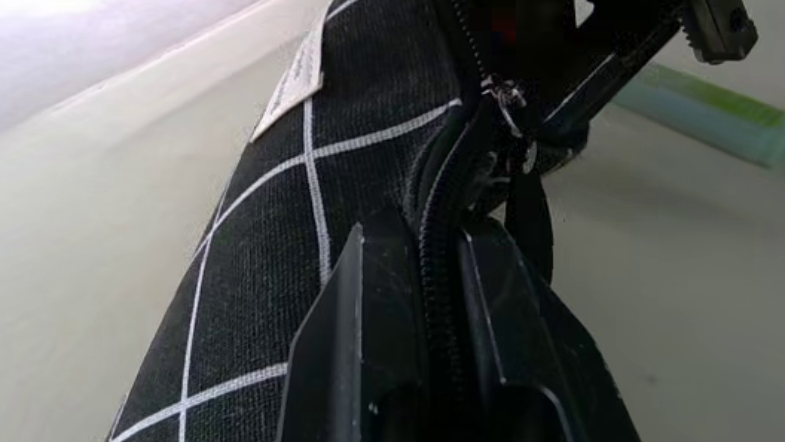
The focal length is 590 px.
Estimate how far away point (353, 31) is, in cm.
13.1
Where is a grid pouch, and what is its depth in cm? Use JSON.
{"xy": [329, 215], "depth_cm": 11.1}
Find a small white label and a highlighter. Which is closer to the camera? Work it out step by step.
Small white label: pixel (292, 87), depth ≈ 14.2 cm
Highlighter: pixel (714, 112), depth ≈ 23.2 cm
Comparison: 14.2 < 23.2
Closer: small white label
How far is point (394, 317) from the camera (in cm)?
6.5
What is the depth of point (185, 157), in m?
0.252
